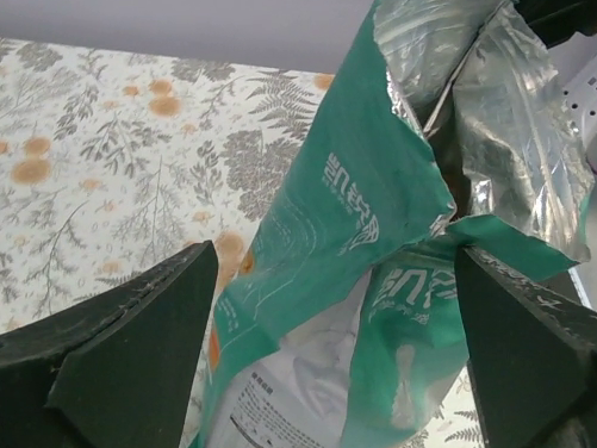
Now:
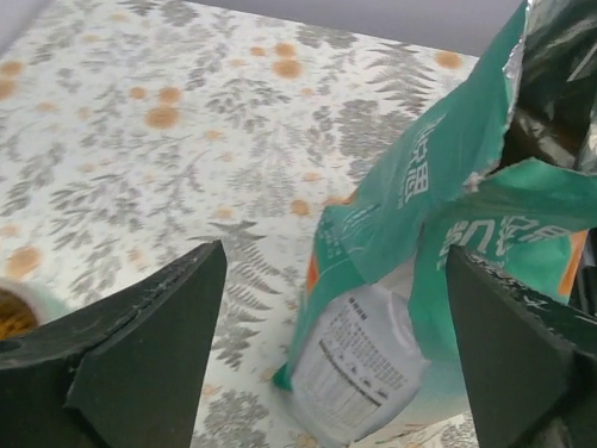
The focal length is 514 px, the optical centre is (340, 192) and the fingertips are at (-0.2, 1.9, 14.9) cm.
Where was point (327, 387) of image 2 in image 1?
out of view
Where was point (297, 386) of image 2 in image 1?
out of view
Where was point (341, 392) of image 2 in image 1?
out of view
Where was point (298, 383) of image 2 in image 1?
out of view
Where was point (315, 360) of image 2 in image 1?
[227, 435]
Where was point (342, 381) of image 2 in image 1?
out of view
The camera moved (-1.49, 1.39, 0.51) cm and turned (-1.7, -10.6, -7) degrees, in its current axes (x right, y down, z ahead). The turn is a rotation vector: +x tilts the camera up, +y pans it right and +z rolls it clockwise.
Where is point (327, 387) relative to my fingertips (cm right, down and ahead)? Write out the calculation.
Match in image 1: out of view, so can't triangulate
Estimated depth ≈ 33.8 cm
Right of the camera = (x - centre x) · depth / focal length = (327 - 340) · 33.8 / 514 = -0.9 cm
Down from the camera = (y - centre y) · depth / focal length = (387 - 192) · 33.8 / 514 = 12.8 cm
Offset = (right, down, depth) - fingertips = (-0.9, 12.8, 33.8) - (-0.2, 1.9, 14.9) = (-0.7, 10.9, 18.9) cm
Would closing now pinch that exact spot? no
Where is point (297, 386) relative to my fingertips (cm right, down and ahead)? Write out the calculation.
Match in image 1: out of view, so can't triangulate
Estimated depth ≈ 37.8 cm
Right of the camera = (x - centre x) · depth / focal length = (297 - 340) · 37.8 / 514 = -3.2 cm
Down from the camera = (y - centre y) · depth / focal length = (386 - 192) · 37.8 / 514 = 14.3 cm
Offset = (right, down, depth) - fingertips = (-3.2, 14.3, 37.8) - (-0.2, 1.9, 14.9) = (-3.0, 12.4, 22.9) cm
Would closing now pinch that exact spot? no
